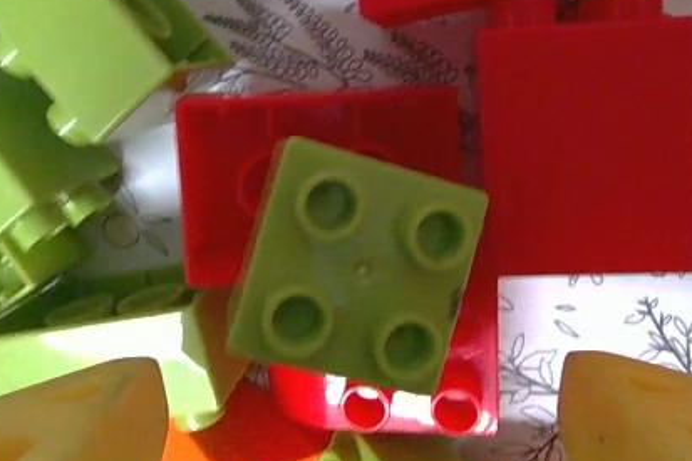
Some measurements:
To push the red brick at column 215, row 186 away from the lime green brick at column 359, row 260, which side of the red brick at column 215, row 186 does my hand go on, left or right, from the camera's view?
(a) right (b) left
(a)
If the robot visits the lime green brick at column 359, row 260 first and then the red brick at column 215, row 186, which way does it travel between them, right or left?
(a) left (b) right
(a)
